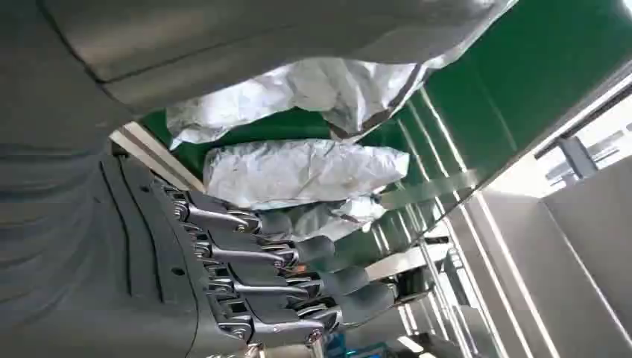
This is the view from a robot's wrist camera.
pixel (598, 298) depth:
2.70m
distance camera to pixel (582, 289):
2.75m
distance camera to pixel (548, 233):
2.92m
